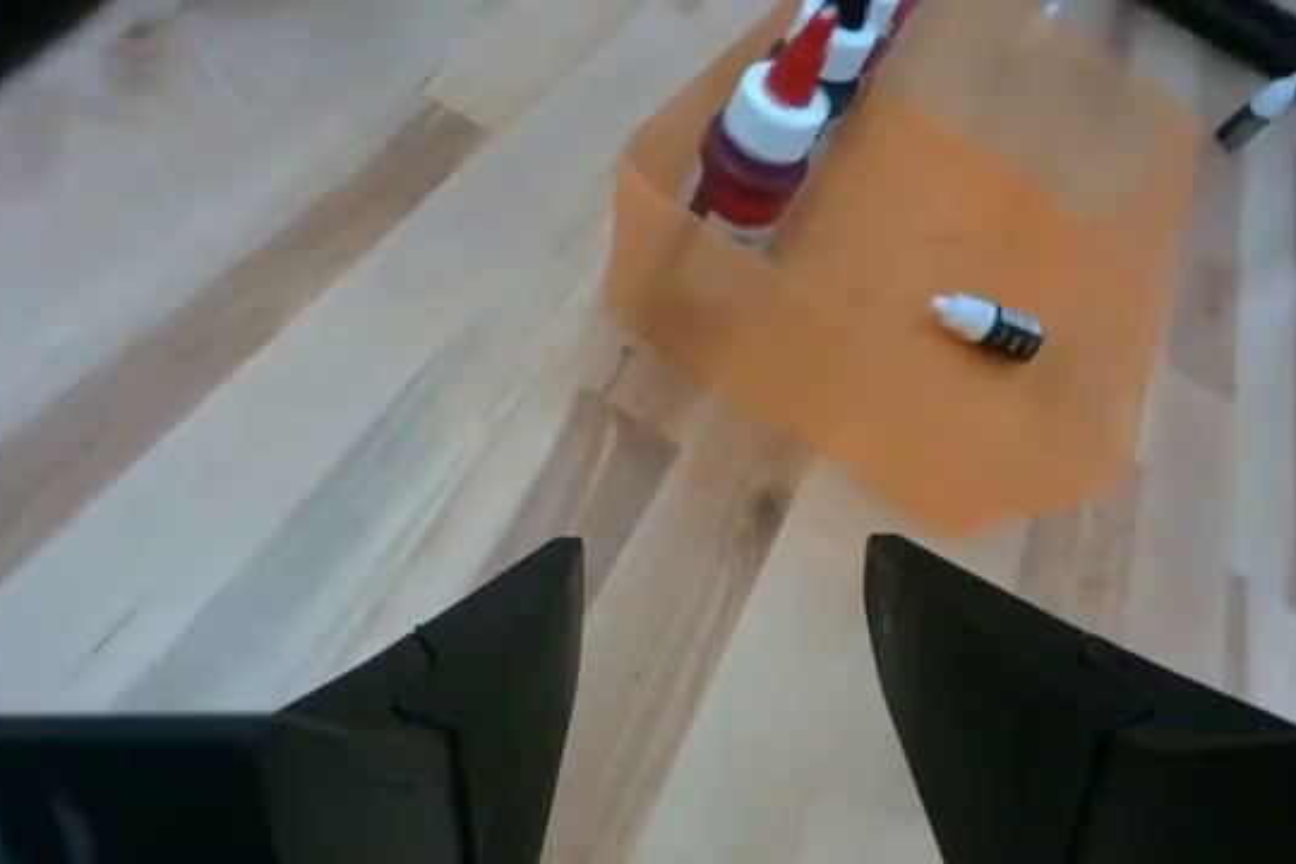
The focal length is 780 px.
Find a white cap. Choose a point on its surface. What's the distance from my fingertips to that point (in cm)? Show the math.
Where the fingertips would meet: pixel (733, 576), depth ≈ 11.0 cm
White cap: pixel (769, 128), depth ≈ 22.0 cm
Ahead = object depth - fingertip depth = 22.0 - 11.0 = 11.0 cm
Right of the fingertips ≈ 2.1 cm
Down from the fingertips ≈ -10.8 cm
Total distance = √(ahead² + right² + down²) = √(11.0² + 2.1² + (-10.8)²) = 15.6 cm
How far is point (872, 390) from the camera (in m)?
0.25
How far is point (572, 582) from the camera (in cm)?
9.4
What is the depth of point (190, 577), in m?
0.21
